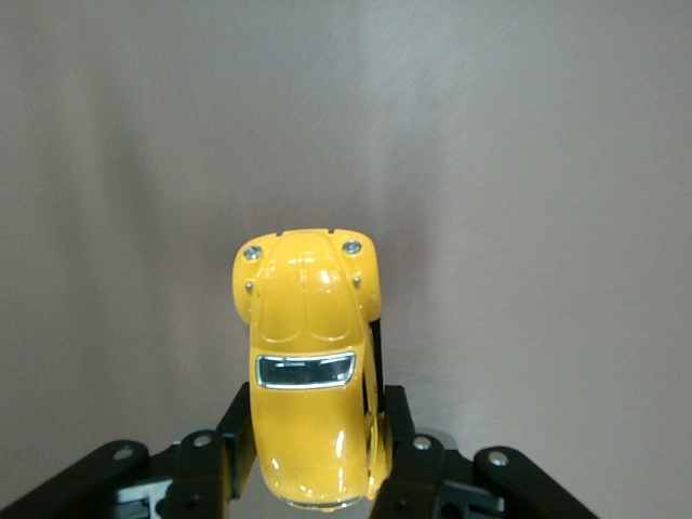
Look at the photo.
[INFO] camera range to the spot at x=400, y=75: 168 mm
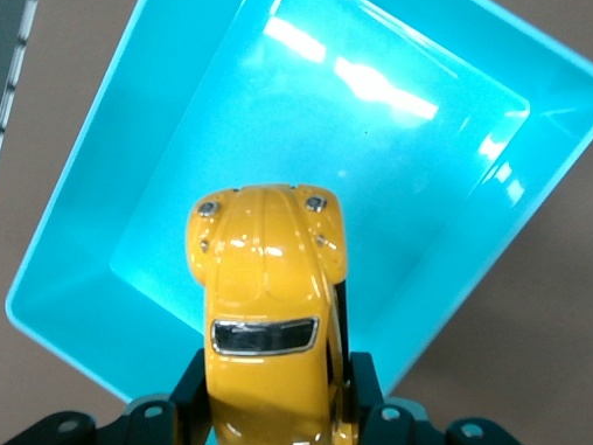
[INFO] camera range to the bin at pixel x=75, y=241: 340 mm
